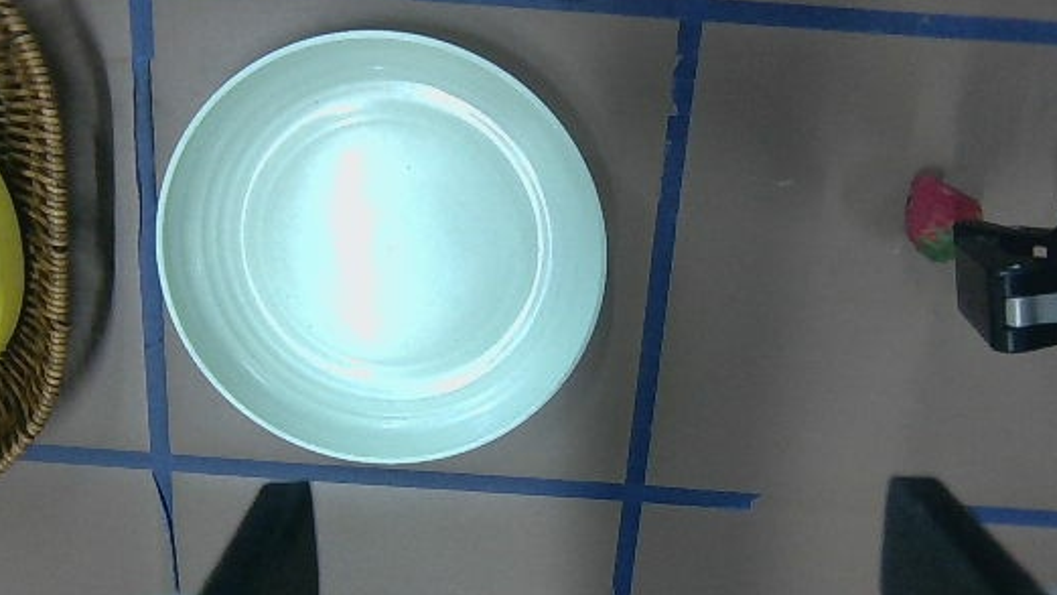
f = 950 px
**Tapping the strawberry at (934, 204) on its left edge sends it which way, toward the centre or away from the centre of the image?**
away from the centre

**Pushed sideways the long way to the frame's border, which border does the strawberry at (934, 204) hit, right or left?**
left

